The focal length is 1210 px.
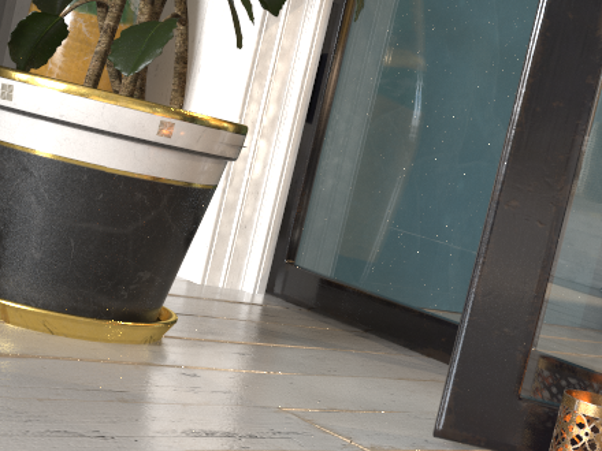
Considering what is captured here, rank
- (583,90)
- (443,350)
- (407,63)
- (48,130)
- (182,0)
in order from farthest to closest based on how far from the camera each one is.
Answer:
1. (407,63)
2. (443,350)
3. (182,0)
4. (48,130)
5. (583,90)

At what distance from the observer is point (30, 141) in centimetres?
144

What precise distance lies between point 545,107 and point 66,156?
1.81 ft

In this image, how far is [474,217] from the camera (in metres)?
1.93

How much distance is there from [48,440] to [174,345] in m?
0.56

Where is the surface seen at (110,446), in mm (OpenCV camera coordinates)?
(-162, 190, 1054)

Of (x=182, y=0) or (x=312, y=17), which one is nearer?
(x=182, y=0)

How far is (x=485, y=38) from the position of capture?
6.46ft

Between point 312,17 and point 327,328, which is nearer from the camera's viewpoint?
point 327,328

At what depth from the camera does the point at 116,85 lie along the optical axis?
1665 mm

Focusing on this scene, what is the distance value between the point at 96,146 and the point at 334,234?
816mm

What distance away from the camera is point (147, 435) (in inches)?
43.8

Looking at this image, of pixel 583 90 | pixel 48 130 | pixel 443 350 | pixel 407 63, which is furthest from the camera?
pixel 407 63

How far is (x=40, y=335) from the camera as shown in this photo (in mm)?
1453

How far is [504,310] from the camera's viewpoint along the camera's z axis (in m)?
1.30

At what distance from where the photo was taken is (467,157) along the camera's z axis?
1.96 metres

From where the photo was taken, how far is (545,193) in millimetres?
1289

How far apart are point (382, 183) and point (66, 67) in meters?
0.57

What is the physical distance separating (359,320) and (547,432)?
0.81m

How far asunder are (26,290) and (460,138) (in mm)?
801

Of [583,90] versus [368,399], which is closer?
[583,90]

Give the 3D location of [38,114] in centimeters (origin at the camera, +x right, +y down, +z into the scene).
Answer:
(-30, -13, 142)

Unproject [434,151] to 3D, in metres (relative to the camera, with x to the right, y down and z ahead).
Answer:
(0.22, -0.12, 2.02)
